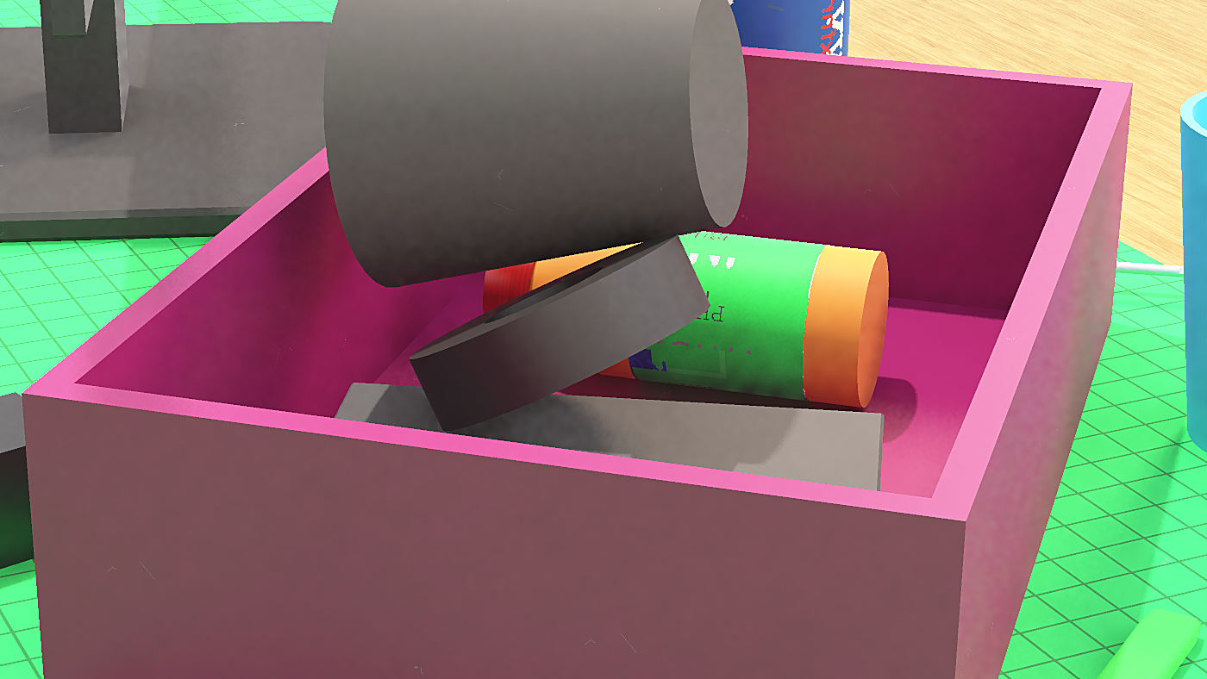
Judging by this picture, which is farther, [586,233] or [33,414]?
[586,233]

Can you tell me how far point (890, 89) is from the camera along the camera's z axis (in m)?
0.798

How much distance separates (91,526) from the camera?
57.7 cm

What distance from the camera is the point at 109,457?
0.569m

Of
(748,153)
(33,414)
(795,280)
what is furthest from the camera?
(748,153)

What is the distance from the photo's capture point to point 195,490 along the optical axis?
56.6 centimetres

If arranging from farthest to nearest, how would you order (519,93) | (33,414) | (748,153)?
(748,153), (519,93), (33,414)

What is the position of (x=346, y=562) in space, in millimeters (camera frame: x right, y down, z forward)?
(-53, 46, 562)

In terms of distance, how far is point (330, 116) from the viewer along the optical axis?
65.5cm

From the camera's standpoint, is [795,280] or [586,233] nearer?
[586,233]

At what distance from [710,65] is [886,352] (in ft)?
0.492

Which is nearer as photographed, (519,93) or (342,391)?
(519,93)

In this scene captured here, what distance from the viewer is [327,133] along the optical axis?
655 mm

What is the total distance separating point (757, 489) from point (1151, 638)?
0.451ft

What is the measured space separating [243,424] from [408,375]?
0.678ft

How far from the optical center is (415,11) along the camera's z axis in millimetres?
660

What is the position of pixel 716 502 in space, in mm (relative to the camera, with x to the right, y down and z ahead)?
(22, 32, 532)

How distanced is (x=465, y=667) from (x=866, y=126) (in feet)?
0.967

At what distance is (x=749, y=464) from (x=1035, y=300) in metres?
0.079

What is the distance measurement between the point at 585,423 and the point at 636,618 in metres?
0.126

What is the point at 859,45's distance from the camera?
4366mm

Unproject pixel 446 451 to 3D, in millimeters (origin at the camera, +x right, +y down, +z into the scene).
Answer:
(-32, 23, 546)

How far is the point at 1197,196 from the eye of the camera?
0.701m
